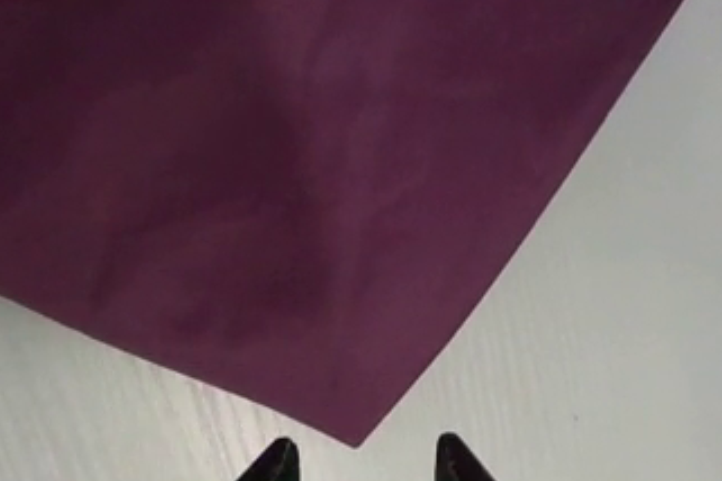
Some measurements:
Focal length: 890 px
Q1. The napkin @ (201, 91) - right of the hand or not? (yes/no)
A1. no

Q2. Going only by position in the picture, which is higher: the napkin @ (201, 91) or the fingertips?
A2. In the picture, the napkin @ (201, 91) appears higher than the fingertips.

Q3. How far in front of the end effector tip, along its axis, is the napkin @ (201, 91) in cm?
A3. Projected onto the approach axis, the distance from the fingertips to the napkin @ (201, 91) comes to 11.9 centimetres.

